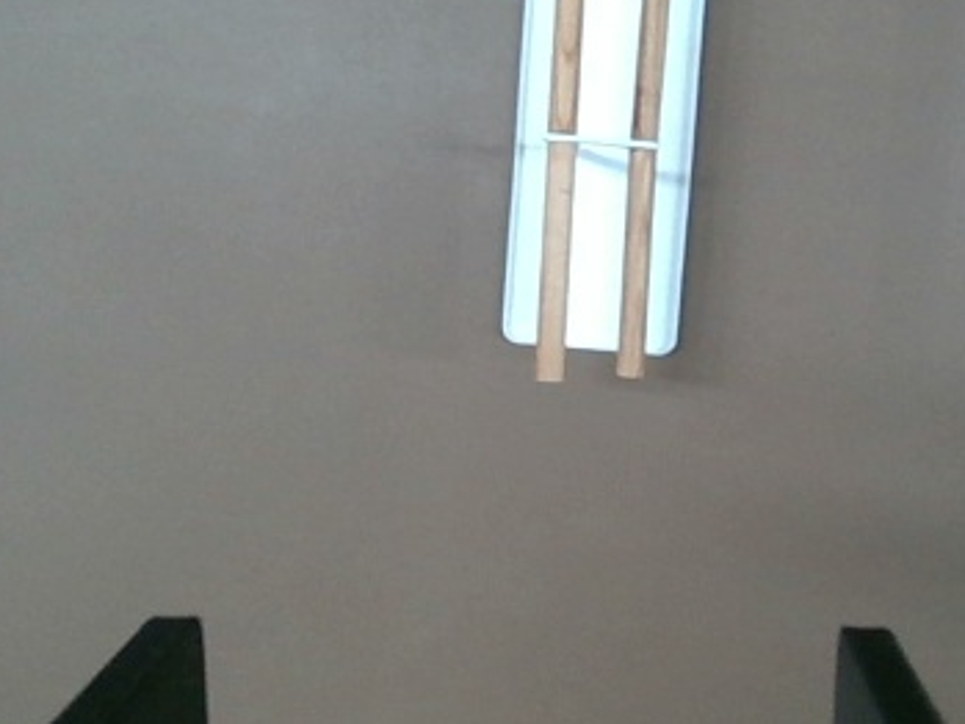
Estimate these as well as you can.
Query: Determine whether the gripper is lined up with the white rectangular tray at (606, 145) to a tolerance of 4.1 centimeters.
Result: nope
